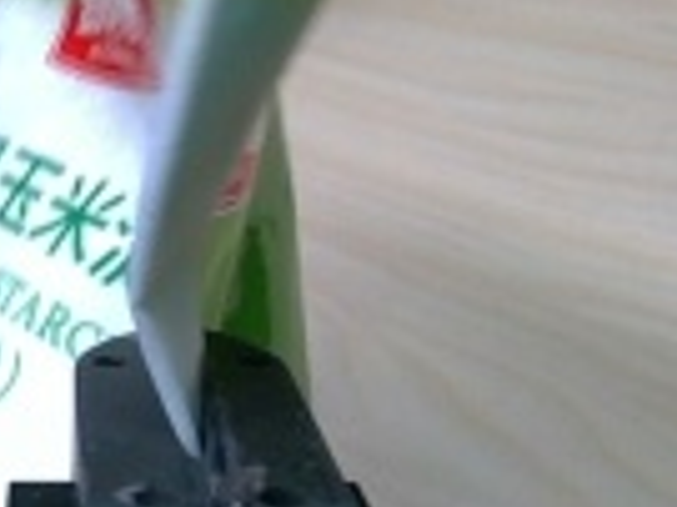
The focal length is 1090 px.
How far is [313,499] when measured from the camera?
77mm

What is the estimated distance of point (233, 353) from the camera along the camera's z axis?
0.109 metres

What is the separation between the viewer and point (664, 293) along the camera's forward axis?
0.946 feet

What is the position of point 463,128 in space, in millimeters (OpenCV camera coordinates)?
(36, -38, 361)

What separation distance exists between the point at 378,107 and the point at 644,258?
113 millimetres

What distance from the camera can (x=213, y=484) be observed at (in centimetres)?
8.2

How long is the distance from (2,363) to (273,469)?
5.0 centimetres

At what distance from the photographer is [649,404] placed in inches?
10.26

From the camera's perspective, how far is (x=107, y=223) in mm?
113

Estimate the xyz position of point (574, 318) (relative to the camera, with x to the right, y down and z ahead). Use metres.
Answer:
(0.055, 0.016, 0.285)

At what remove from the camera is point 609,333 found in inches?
10.99

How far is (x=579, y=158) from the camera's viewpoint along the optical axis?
33.7cm

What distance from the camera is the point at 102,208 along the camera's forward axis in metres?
0.113

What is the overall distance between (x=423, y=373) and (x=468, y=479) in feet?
0.116

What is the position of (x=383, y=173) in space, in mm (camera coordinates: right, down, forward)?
(12, -24, 348)
